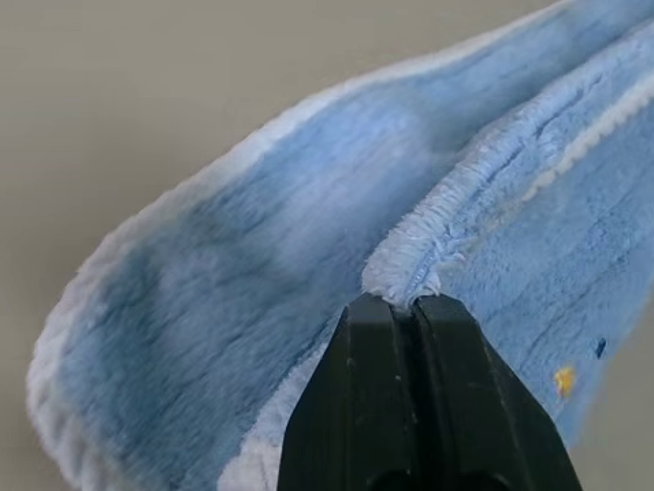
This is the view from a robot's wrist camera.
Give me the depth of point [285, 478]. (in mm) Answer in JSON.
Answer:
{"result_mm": 60}
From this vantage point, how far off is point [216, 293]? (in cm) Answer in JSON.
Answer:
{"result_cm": 12.0}
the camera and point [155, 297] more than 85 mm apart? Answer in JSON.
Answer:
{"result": true}
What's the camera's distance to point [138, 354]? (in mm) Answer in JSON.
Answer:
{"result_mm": 105}
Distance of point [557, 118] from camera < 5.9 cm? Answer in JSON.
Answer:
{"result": false}
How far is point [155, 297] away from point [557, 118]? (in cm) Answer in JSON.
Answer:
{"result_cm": 10.3}
